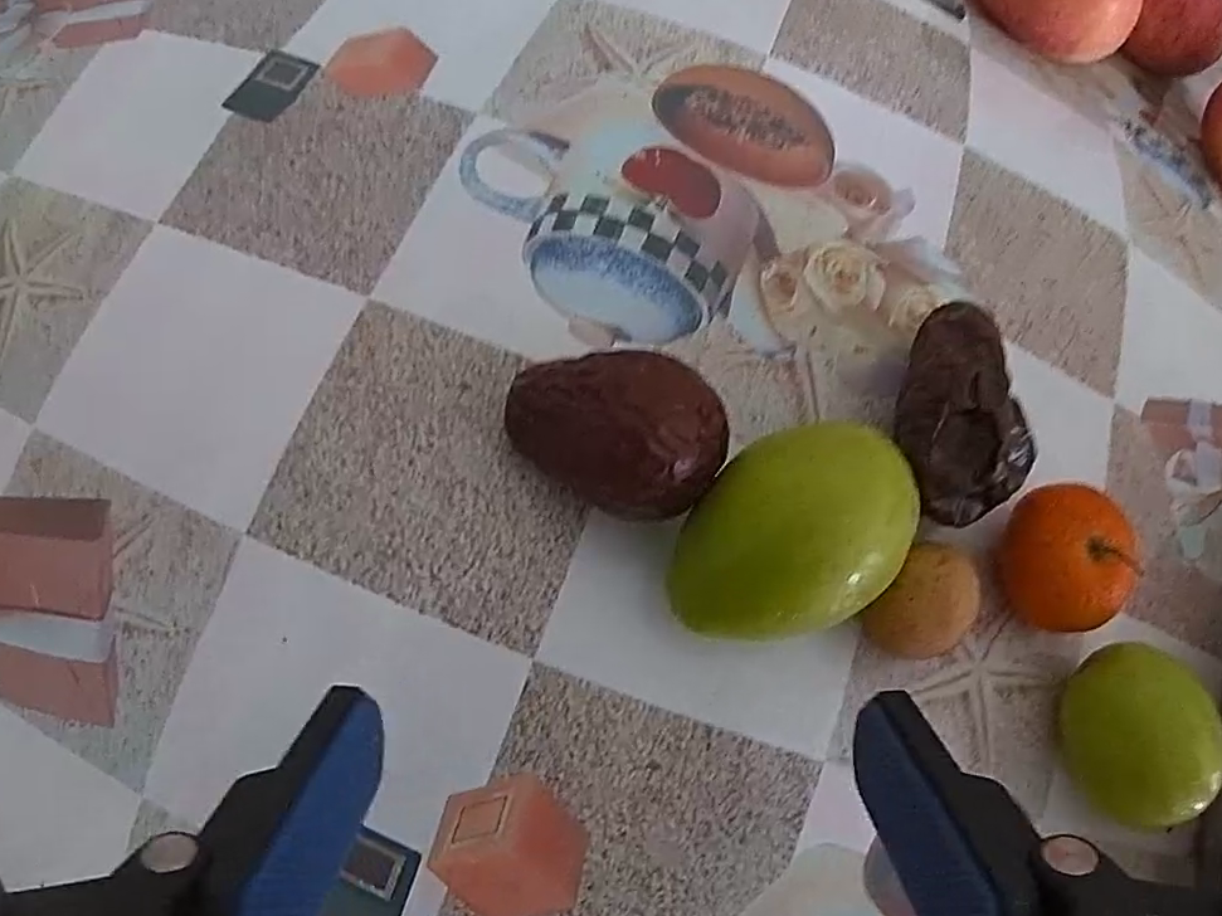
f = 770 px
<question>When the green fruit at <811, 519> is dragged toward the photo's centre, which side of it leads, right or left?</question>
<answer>Left.</answer>
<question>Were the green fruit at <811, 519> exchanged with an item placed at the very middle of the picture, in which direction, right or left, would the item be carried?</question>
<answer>Right.</answer>
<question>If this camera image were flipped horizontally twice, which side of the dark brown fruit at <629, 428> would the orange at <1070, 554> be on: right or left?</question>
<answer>Right.</answer>
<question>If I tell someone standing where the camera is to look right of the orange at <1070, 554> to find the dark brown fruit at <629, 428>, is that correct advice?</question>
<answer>No.</answer>
